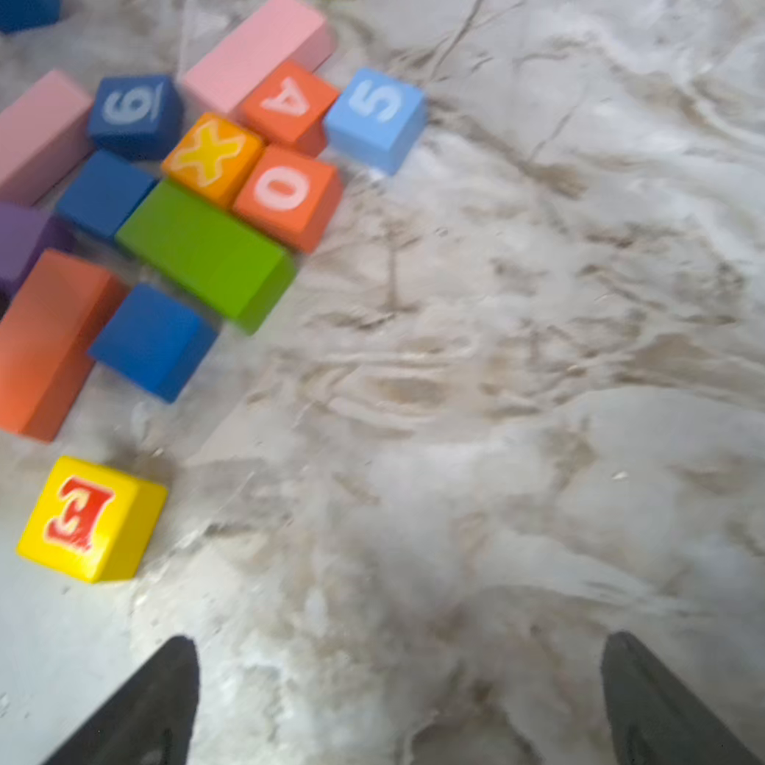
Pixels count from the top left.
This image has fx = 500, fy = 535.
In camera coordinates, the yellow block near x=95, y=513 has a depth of 15 centimeters.
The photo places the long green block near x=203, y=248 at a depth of 18 centimeters.
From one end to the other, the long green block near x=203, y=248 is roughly 6 centimeters.
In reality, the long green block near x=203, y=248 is 3 centimeters wide.
